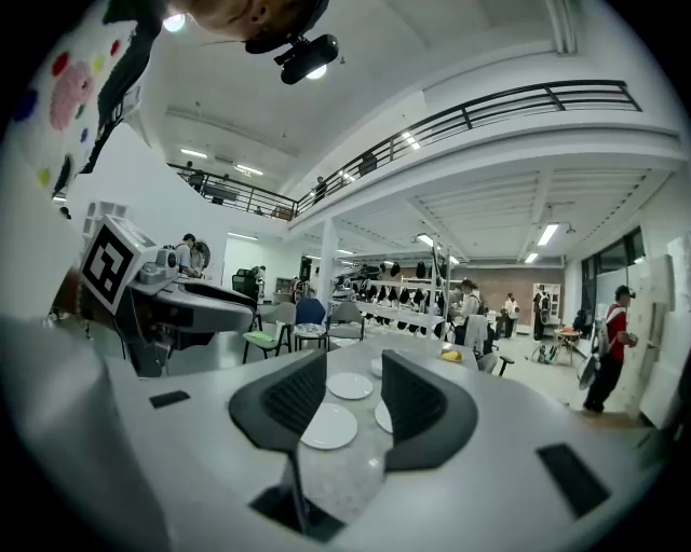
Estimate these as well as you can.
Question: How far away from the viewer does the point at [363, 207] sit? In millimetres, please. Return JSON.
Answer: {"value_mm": 2559}

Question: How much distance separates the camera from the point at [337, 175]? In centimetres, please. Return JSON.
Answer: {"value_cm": 368.9}

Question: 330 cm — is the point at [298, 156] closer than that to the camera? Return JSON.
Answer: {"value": false}

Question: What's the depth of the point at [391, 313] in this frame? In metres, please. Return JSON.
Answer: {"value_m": 2.131}

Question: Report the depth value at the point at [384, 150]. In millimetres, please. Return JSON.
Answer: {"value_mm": 2408}

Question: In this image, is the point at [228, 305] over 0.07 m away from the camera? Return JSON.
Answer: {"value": true}

